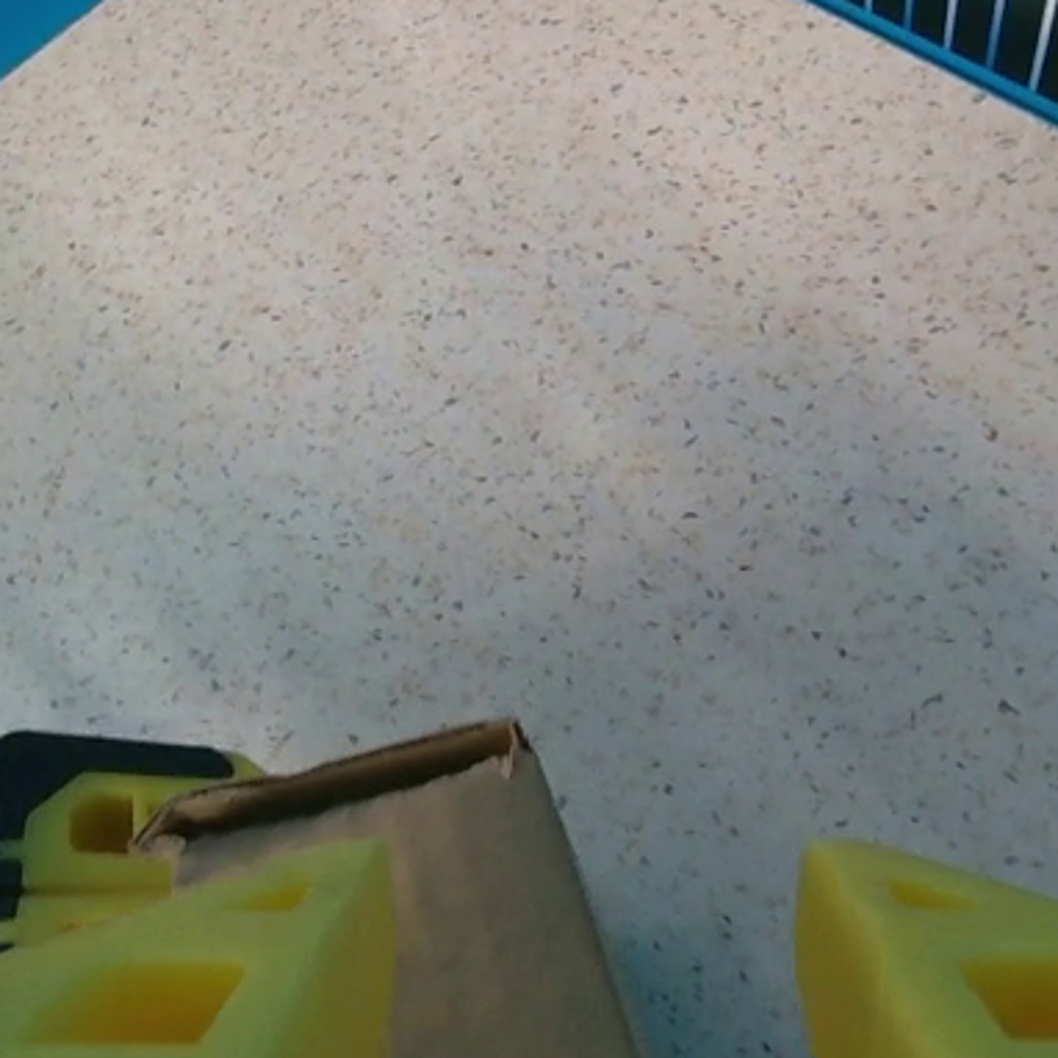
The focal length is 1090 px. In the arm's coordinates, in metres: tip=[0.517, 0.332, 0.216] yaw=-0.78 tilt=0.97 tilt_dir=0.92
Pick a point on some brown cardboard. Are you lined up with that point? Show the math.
Brown cardboard: pixel (513, 1048)
Spot straight below the gripper: (744, 1011)
Gap right in the image ≈ -0.016 m
Gap up in the image ≈ -0.011 m
Image right, in the arm's axes = (cos(yaw), sin(yaw)) = (cos(-0.78), sin(-0.78)) = (0.711, -0.703)
Image up, in the arm's axes = (-sin(yaw), cos(yaw)) = (0.703, 0.711)
Move = gap right * image right + gap up * image up = -0.016 * (0.711, -0.703) + (-0.011) * (0.703, 0.711) = (-0.019, 0.003) m
Target = tip + move = (0.517, 0.332) + (-0.019, 0.003) = (0.498, 0.335) m
Distance to move = sqrt((-0.019)^2 + 0.003^2) = 0.019 m
Lined up (within 0.02 m)? 0.019 < 0.02, so yes
